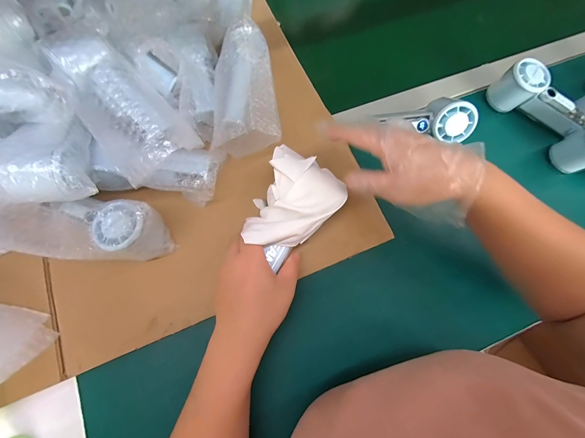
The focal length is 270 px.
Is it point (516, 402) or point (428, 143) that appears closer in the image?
point (516, 402)

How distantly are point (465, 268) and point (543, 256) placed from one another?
8.4 cm

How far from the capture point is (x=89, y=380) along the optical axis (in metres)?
0.321

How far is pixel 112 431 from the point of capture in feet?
1.038

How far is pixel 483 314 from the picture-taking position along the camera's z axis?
332 millimetres

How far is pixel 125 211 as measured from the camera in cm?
29.7

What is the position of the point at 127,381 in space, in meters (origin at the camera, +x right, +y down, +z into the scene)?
(-0.217, 0.214, 0.352)

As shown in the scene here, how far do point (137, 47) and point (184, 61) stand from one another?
0.196 ft

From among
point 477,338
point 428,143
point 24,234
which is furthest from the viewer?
point 477,338

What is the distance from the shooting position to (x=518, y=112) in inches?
17.28

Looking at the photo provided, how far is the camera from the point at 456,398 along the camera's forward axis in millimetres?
210

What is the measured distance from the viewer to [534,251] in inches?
10.87

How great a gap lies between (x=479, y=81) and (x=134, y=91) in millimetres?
542

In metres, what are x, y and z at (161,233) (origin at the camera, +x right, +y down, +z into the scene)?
(-0.159, 0.018, 0.326)

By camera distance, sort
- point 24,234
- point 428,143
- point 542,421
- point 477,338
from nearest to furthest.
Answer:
point 542,421
point 428,143
point 24,234
point 477,338

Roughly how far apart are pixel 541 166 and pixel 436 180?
404mm

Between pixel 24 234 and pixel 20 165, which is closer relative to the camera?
pixel 20 165

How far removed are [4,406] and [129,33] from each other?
1.519 ft

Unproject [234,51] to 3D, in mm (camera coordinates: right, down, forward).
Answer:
(-80, -231, 370)

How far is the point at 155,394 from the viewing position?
38.7 centimetres

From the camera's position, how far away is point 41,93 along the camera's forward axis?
11.27 inches

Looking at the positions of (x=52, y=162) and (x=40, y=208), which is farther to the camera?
(x=40, y=208)

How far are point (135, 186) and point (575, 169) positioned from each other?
614mm
